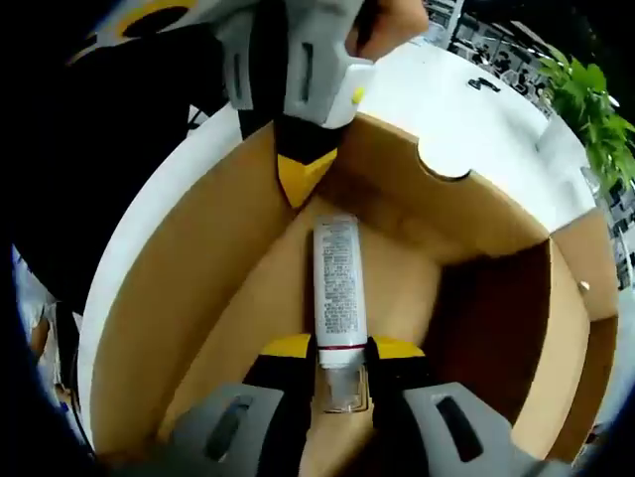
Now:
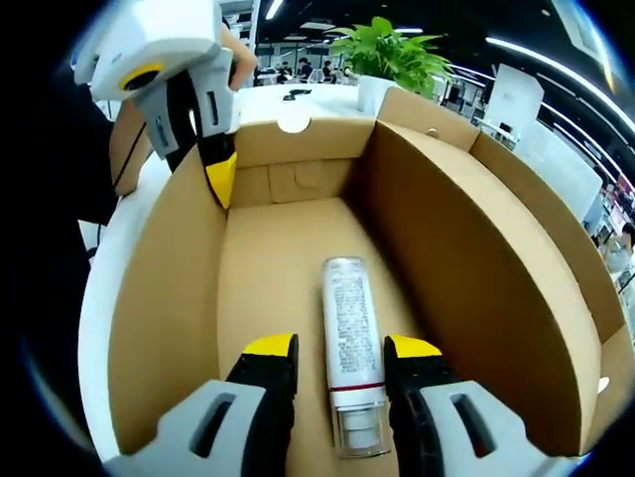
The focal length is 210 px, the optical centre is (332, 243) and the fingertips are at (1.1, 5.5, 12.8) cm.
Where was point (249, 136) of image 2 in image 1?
[365, 138]
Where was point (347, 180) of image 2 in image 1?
[461, 261]
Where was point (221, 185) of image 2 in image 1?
[294, 186]
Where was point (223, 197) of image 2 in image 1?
[294, 198]
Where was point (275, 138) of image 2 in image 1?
[401, 161]
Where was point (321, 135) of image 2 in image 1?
[468, 205]
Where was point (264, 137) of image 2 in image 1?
[386, 152]
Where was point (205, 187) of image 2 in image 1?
[271, 178]
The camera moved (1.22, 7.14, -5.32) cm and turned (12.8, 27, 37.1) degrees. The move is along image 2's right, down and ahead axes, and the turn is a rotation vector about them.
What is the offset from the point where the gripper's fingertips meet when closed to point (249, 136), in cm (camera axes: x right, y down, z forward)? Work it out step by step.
In image 1: (365, 138)
Lens distortion: too large to triangulate
Depth ~ 14.8 cm
Right of the camera ~ -6.8 cm
Down from the camera ~ -8.8 cm
From the fingertips = (right, down, depth) - fingertips = (-6.8, -8.8, 14.8) - (1.1, 5.5, 12.8) = (-7.9, -14.3, 2.0) cm
Would the fingertips close on that exact spot? no
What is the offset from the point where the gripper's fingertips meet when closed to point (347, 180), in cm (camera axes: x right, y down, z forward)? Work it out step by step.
In image 1: (461, 261)
Lens distortion: significant, but it mostly cancels in the depth
With the camera's turn undone = (461, 261) rotated by (-12.8, -27, -37.1) degrees = (356, 259)
Shift in y = 259 - 180 = 79 px
Pixels from centre = 259 - 243 = 16 px
Depth = (focal length * move down - pixels from centre * move ahead) / shift = (210 * 7.14 - 16 * (-5.32)) / 79 = (1499.4 - (-85.12)) / 79 = 1584.52 / 79 = 20.1 cm
Right of the camera ~ 1.5 cm
Down from the camera ~ -6.2 cm
From the fingertips = (right, down, depth) - fingertips = (1.5, -6.2, 20.1) - (1.1, 5.5, 12.8) = (0.4, -11.7, 7.3) cm
Would the fingertips close on that exact spot? no
